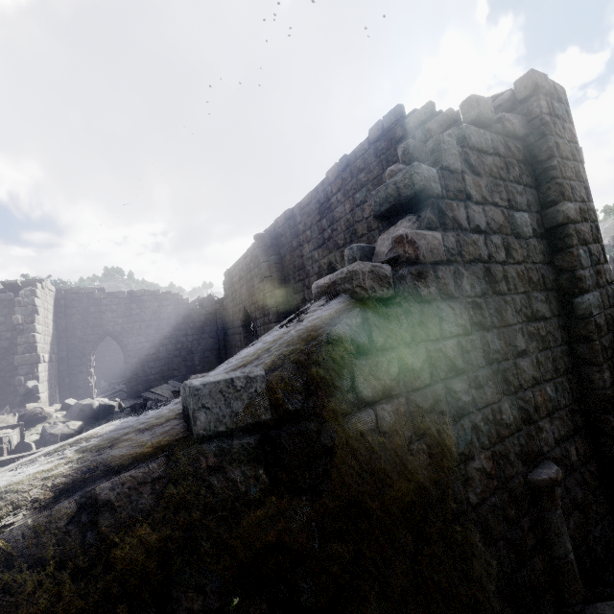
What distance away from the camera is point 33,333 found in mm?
12547

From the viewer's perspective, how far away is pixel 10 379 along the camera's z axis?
15.8 metres

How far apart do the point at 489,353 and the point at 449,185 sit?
2107mm

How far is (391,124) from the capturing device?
24.7 ft

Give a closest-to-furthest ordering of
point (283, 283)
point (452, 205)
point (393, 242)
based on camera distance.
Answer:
point (393, 242) → point (452, 205) → point (283, 283)

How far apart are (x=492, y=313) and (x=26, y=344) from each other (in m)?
16.3

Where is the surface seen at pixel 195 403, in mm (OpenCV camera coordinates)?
(-698, 602, 1918)

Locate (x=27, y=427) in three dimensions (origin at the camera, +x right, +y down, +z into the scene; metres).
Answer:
(-9.38, 4.04, 10.30)

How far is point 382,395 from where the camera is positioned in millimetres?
2693

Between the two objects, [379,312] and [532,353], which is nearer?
[379,312]

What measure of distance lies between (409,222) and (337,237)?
6.38 meters

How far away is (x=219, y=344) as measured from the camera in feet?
69.9

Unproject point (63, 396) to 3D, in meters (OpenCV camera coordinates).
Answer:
(-13.05, 4.81, 16.47)

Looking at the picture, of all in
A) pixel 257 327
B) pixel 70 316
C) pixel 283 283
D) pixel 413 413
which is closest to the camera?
pixel 413 413

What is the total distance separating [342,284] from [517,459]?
9.72ft

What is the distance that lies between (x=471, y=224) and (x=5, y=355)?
2164cm

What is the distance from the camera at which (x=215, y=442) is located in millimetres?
1969

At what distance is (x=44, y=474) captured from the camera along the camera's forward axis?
5.49ft

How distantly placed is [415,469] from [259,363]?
1691 millimetres

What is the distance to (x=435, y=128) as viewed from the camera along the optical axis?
664 centimetres

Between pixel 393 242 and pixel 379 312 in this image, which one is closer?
pixel 379 312

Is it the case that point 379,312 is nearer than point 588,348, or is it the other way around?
point 379,312

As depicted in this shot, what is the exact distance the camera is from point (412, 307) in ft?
10.2
